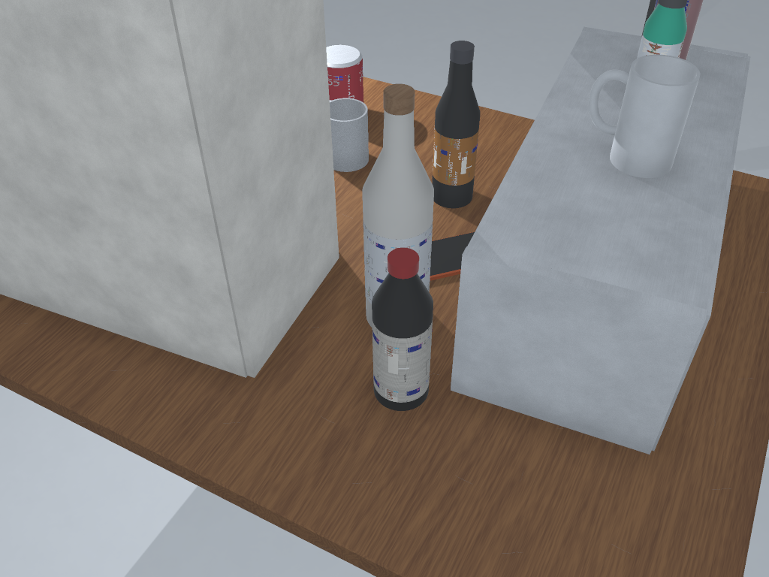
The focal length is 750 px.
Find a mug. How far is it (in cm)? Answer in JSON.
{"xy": [349, 134], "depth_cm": 109.7}
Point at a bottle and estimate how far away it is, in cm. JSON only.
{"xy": [456, 132], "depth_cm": 98.8}
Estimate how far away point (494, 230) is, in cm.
72.2
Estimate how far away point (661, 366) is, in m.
0.687
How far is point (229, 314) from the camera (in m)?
0.780
